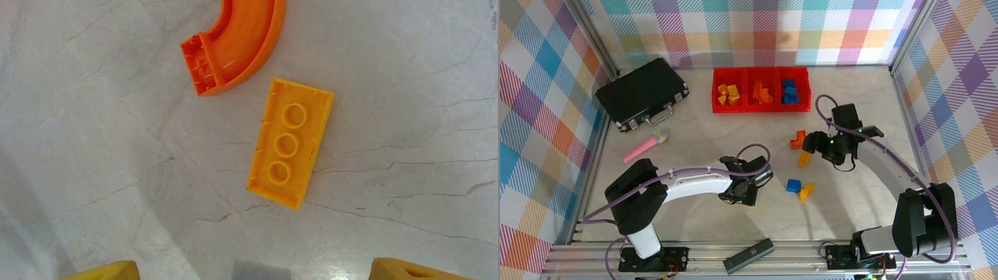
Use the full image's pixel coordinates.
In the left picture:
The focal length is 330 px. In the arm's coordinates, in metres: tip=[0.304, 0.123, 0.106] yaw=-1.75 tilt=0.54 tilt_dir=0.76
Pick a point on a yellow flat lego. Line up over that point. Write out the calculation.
Yellow flat lego: pixel (289, 143)
Where the gripper would land: (328, 194)
Error right in the image ~ -0.018 m
Error up in the image ~ 0.028 m
Image right, in the arm's axes = (cos(yaw), sin(yaw)) = (cos(-1.75), sin(-1.75)) = (-0.178, -0.984)
Image up, in the arm's axes = (-sin(yaw), cos(yaw)) = (0.984, -0.178)
Move = error right * image right + error up * image up = -0.018 * (-0.178, -0.984) + 0.028 * (0.984, -0.178) = (0.031, 0.013) m
Target = tip + move = (0.304, 0.123) + (0.031, 0.013) = (0.335, 0.136) m
Length of the move = sqrt(0.031**2 + 0.013**2) = 0.034 m
Lined up before the move (within 0.02 m)? 0.034 >= 0.02, so no
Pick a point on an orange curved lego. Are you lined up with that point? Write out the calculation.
Orange curved lego: pixel (236, 26)
Where the gripper would land: (328, 194)
Error right in the image ~ -0.047 m
Error up in the image ~ 0.090 m
Image right, in the arm's axes = (cos(yaw), sin(yaw)) = (cos(-1.75), sin(-1.75)) = (-0.178, -0.984)
Image up, in the arm's axes = (-sin(yaw), cos(yaw)) = (0.984, -0.178)
Move = error right * image right + error up * image up = -0.047 * (-0.178, -0.984) + 0.090 * (0.984, -0.178) = (0.097, 0.030) m
Target = tip + move = (0.304, 0.123) + (0.097, 0.030) = (0.401, 0.153) m
Length of the move = sqrt(0.097**2 + 0.030**2) = 0.102 m
Lined up (within 0.02 m)? 0.102 >= 0.02, so no
